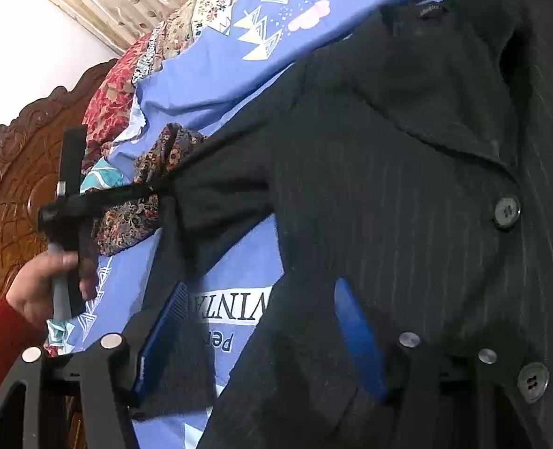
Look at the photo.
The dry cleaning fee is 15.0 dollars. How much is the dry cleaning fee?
The dry cleaning fee is 15.0 dollars.

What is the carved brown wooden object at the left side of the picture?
It looks like the headboard of a bed.

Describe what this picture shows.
A dark pinstriped jacket with round buttons lies on a blue printed bedsheet, while a hand at the left holds a black gripper-like device near its sleeve and two blue-tipped gripper fingers reach in from the bottom.

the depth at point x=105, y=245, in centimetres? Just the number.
60.1

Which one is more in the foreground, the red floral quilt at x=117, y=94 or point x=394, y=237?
point x=394, y=237

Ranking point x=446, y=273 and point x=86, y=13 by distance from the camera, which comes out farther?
point x=86, y=13

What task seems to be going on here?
Folding or arranging a jacket

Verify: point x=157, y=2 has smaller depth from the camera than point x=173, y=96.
no

